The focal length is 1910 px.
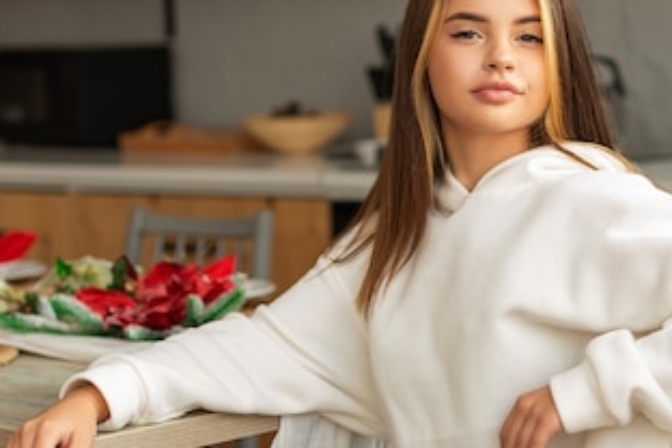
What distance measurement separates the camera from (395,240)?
1.93m

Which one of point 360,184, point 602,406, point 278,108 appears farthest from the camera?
point 278,108

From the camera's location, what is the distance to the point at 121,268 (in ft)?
8.20

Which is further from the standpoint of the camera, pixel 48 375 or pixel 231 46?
pixel 231 46

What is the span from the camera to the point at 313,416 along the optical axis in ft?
6.59

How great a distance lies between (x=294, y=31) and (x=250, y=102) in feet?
0.80

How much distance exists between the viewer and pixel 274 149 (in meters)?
4.55

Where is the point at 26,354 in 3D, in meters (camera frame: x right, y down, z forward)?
(-0.38, 0.16, 2.36)

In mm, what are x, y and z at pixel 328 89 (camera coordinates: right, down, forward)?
(-19, -336, 4788)

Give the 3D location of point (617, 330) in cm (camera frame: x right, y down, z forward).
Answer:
(25, 10, 171)

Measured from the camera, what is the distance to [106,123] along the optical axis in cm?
500

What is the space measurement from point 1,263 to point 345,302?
3.38ft

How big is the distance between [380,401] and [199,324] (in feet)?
1.42

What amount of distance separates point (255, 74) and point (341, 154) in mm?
598

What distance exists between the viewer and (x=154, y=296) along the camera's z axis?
236 cm

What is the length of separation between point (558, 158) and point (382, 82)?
2455mm

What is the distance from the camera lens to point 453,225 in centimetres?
187

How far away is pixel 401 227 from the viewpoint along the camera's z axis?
1.93 metres

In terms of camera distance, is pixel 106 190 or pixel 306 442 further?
pixel 106 190

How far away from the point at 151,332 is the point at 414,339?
529 mm

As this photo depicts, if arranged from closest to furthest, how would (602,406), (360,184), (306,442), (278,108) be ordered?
1. (602,406)
2. (306,442)
3. (360,184)
4. (278,108)

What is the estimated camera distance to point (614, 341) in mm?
1653

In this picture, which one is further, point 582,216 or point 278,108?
point 278,108
